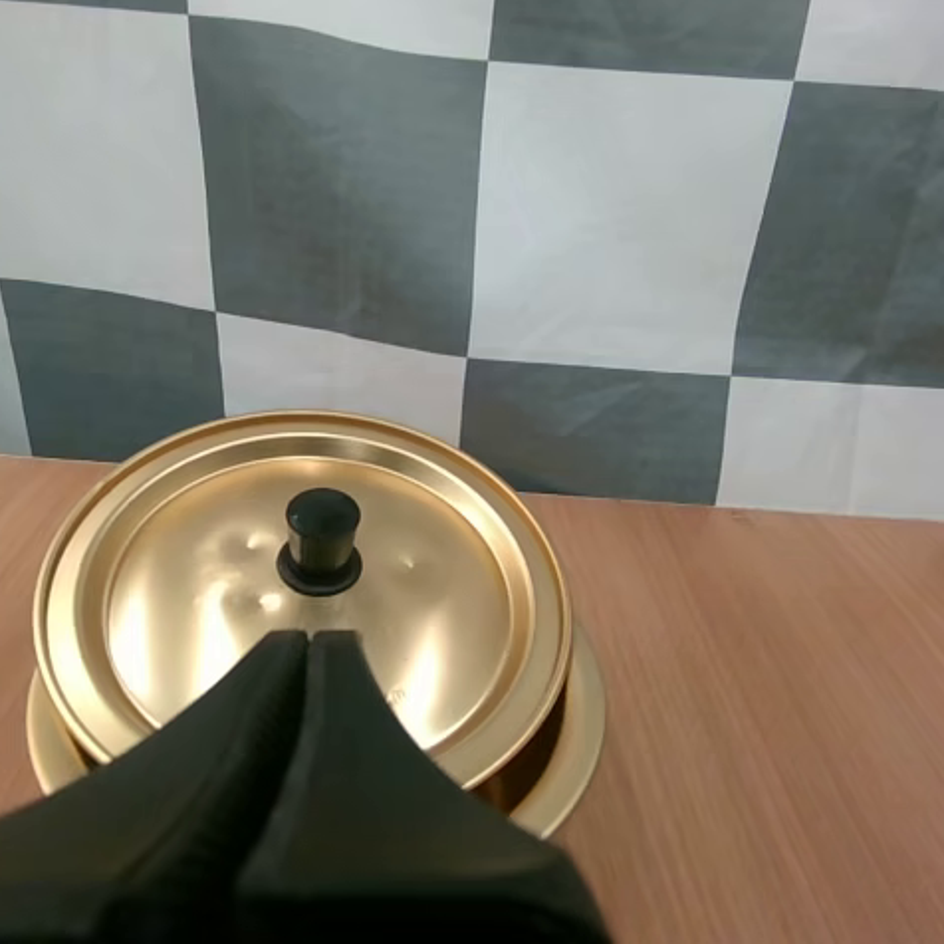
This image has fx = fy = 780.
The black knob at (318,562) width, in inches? 0.8in
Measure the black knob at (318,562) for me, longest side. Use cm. 3.3cm
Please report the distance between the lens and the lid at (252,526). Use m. 0.270m
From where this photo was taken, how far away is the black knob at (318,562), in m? 0.238m
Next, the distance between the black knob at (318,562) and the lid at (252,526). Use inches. 1.7in
